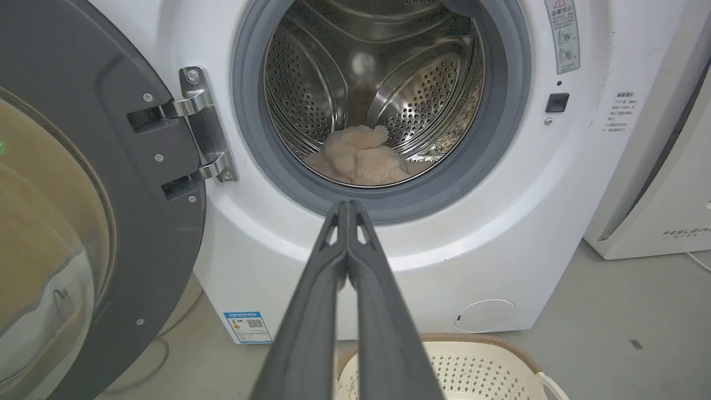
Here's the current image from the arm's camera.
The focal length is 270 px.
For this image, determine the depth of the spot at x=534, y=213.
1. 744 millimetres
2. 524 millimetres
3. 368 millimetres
3.
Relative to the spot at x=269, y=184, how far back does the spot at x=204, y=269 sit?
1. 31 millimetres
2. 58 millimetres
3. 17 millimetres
2.
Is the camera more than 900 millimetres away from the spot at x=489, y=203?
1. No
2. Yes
1.
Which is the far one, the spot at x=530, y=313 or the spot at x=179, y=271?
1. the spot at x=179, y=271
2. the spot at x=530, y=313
2.
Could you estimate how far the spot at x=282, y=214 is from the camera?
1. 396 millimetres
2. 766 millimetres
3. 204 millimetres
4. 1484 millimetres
1.
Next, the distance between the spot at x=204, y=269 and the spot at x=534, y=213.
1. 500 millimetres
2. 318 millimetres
1.
